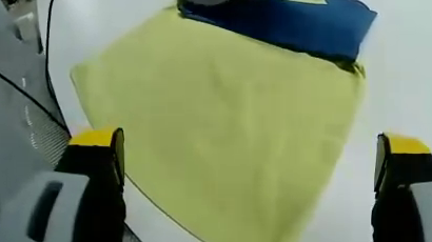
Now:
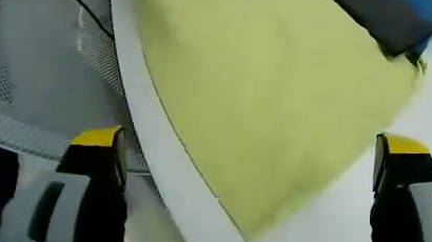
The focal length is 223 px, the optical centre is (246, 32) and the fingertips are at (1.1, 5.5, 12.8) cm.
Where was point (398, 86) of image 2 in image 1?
[344, 96]
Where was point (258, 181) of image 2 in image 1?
[248, 224]
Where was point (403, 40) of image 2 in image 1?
[335, 53]
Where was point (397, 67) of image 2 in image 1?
[338, 80]
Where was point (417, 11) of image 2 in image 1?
[341, 23]
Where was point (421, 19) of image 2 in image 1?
[347, 29]
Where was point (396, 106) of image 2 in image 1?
[349, 115]
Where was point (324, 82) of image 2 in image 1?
[274, 117]
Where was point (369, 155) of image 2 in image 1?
[349, 163]
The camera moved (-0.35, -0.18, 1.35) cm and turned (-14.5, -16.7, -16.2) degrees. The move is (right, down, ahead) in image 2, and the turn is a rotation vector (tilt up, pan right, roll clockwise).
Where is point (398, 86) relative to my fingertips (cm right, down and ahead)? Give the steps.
In image 1: (344, 96)
Lens distortion: too large to triangulate
Estimated depth ≈ 18.2 cm
Right of the camera ≈ 15.4 cm
Down from the camera ≈ 5.5 cm
From the fingertips = (right, down, depth) − fingertips = (15.4, 5.5, 18.2) − (1.1, 5.5, 12.8) = (14.3, 0.0, 5.4) cm
Would closing now pinch that exact spot? no
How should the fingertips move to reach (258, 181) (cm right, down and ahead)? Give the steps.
In image 1: (248, 224)
Lens distortion: too large to triangulate
Estimated depth ≈ 14.2 cm
Right of the camera ≈ 0.9 cm
Down from the camera ≈ 11.3 cm
From the fingertips = (right, down, depth) − fingertips = (0.9, 11.3, 14.2) − (1.1, 5.5, 12.8) = (-0.2, 5.8, 1.4) cm
Would closing now pinch that exact spot? no
